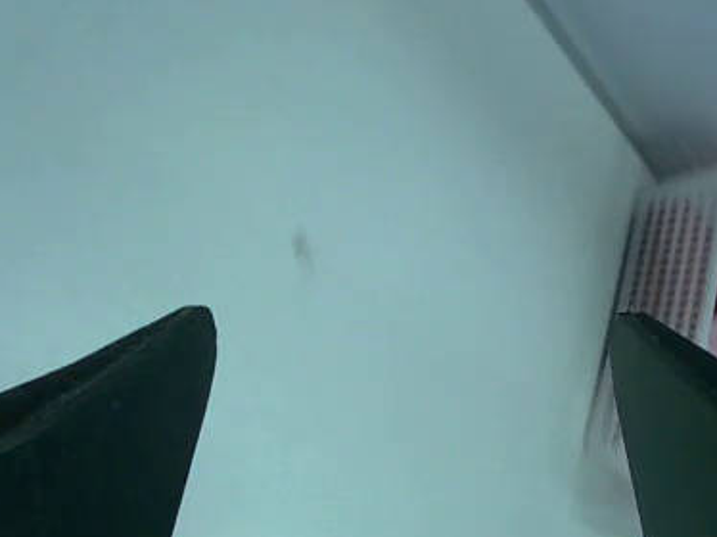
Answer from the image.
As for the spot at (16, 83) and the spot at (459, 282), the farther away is the spot at (459, 282).
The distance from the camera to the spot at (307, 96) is 15.6 inches.
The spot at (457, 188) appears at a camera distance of 19.9 inches.
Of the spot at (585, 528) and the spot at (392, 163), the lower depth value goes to the spot at (392, 163).
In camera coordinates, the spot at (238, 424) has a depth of 14.9 inches.
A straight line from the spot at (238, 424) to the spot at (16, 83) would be 7.3 inches long.
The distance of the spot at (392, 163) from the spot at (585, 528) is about 17.2 inches.
